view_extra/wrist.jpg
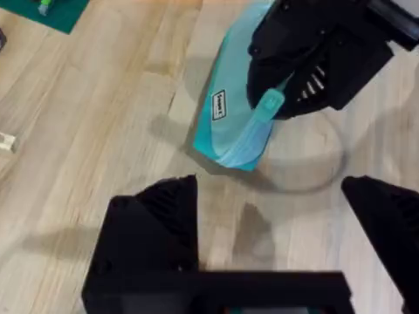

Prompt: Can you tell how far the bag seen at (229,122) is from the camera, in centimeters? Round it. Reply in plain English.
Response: Roughly 31 centimeters.

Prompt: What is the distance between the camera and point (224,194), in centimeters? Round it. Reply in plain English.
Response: It's about 38 centimeters away.

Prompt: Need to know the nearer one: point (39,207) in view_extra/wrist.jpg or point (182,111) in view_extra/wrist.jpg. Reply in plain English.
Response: Closer: point (39,207) in view_extra/wrist.jpg

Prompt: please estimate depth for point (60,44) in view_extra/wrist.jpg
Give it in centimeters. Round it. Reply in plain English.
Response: Close to 39 centimeters.

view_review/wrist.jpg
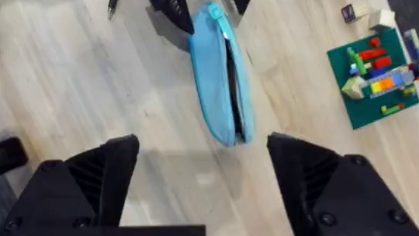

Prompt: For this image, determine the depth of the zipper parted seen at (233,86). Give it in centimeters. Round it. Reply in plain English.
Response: The depth is 42 centimeters.

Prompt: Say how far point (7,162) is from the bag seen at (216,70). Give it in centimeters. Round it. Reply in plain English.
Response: Around 35 centimeters, point to point.

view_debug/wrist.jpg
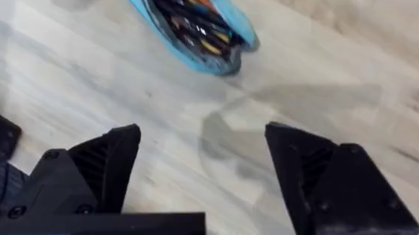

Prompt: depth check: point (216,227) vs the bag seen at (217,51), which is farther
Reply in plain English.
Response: Point (216,227), it's more distant.

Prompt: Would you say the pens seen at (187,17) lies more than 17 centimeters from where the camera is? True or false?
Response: true

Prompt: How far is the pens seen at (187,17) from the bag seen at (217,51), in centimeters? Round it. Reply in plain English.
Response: About 6 centimeters apart.

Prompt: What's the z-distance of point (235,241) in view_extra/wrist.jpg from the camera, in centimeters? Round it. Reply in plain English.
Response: Maybe 36 centimeters.

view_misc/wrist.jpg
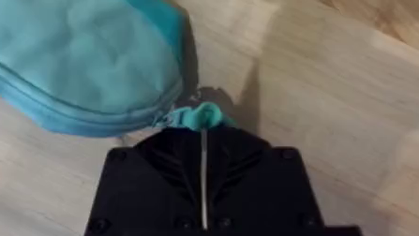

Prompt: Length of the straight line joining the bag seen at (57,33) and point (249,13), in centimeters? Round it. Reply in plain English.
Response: About 11 centimeters, straight-line.

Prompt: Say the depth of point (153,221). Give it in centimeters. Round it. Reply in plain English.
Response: Somewhere near 12 centimeters.

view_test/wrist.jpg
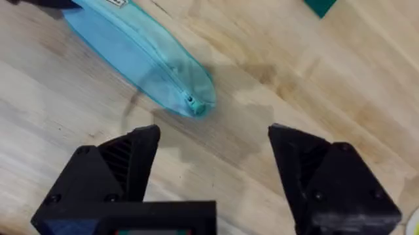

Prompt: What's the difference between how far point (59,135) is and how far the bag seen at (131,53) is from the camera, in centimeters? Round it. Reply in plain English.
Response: The gap is 7 centimeters.

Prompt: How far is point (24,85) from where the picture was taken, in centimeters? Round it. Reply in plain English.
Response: I'd say 33 centimeters.

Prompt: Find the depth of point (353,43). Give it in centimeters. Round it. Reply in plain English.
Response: Approximately 39 centimeters.

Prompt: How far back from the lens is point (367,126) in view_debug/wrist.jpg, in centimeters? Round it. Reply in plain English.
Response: It's about 40 centimeters away.

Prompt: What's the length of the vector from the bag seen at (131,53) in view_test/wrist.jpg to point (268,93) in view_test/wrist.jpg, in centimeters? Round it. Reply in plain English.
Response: That's roughly 22 centimeters.

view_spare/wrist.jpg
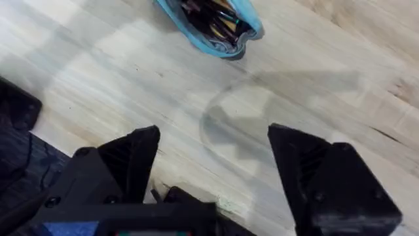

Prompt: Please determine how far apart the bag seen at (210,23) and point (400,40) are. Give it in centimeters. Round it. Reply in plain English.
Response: Approximately 29 centimeters.

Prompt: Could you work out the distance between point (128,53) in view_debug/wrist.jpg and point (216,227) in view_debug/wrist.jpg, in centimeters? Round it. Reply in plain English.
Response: Just about 31 centimeters.

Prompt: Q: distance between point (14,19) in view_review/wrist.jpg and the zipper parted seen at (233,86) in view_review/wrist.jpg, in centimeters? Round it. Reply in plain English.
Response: Straight line: 36 centimeters.

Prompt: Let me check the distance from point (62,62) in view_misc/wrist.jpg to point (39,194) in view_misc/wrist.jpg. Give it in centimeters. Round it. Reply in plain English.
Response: 17 centimeters or so.

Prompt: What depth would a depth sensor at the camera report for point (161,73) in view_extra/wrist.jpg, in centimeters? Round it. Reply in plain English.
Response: Roughly 41 centimeters from the viewpoint.

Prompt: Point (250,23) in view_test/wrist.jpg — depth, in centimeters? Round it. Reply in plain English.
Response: I'd say 36 centimeters.

